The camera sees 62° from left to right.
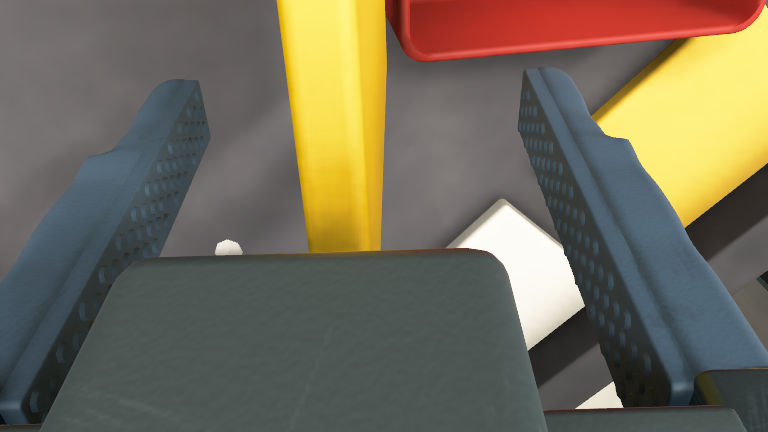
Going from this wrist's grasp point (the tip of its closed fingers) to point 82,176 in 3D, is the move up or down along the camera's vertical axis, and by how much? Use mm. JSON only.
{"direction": "down", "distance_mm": 21}

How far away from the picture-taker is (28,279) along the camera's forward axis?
0.099 meters

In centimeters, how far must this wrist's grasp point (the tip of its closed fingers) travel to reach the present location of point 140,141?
5.7

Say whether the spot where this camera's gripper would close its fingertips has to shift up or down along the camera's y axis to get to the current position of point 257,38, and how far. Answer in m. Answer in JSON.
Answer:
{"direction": "up", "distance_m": 0.032}

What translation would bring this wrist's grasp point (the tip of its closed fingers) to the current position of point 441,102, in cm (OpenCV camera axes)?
(2.8, -1.5, 8.2)

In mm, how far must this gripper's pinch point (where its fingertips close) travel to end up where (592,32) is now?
76

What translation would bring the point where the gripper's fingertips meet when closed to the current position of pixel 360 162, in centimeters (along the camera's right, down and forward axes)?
(0.3, 2.3, -9.2)

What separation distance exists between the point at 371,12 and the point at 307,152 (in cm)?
3.3

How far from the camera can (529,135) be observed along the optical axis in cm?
15.6

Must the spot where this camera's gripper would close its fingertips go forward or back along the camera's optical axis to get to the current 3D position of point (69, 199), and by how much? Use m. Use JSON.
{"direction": "back", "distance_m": 0.049}

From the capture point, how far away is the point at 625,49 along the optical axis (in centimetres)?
24.7

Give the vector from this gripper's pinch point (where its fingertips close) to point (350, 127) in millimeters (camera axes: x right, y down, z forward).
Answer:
(2, 19, -95)

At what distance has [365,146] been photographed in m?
0.075

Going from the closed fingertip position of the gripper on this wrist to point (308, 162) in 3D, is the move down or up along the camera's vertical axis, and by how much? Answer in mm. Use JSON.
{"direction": "down", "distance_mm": 23}

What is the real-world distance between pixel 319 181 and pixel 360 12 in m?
0.019

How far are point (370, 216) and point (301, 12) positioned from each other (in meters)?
0.029

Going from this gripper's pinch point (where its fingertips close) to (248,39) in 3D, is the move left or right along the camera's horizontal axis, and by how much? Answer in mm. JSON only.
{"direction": "left", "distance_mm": 41}

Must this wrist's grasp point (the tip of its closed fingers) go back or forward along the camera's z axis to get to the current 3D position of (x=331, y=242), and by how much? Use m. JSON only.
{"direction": "back", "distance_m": 0.086}

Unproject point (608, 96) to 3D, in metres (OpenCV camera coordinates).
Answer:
(0.090, -0.048, 0.258)

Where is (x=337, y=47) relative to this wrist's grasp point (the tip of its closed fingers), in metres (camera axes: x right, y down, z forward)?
(0.001, 0.012, -0.101)
